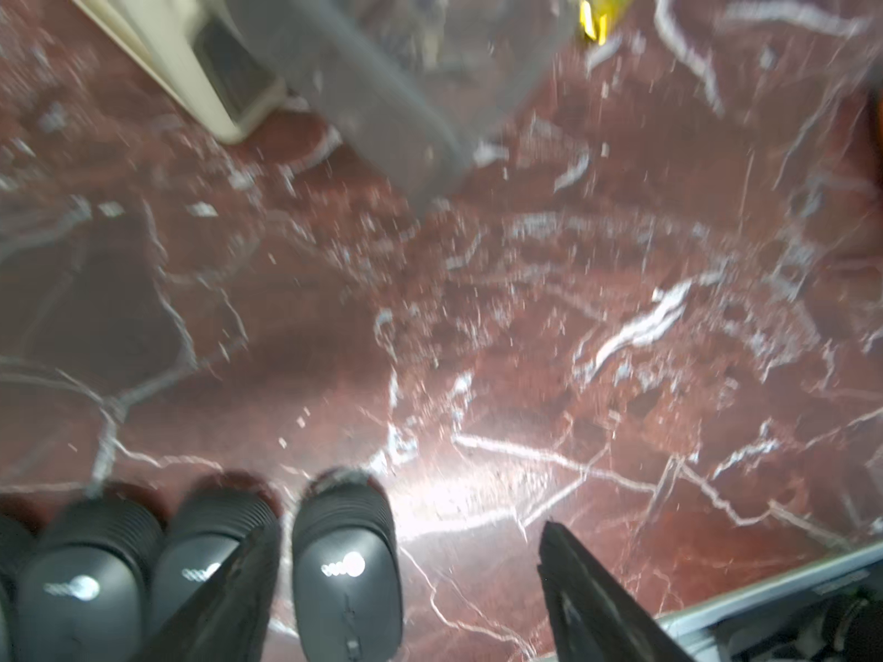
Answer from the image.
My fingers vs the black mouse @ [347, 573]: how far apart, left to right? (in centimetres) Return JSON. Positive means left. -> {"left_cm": 3.1}
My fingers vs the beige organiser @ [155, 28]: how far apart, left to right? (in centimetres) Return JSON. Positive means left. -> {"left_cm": 9.7}
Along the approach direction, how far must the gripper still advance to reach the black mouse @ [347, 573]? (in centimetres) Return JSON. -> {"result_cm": 5.6}
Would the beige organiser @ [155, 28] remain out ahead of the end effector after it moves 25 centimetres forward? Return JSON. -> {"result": false}
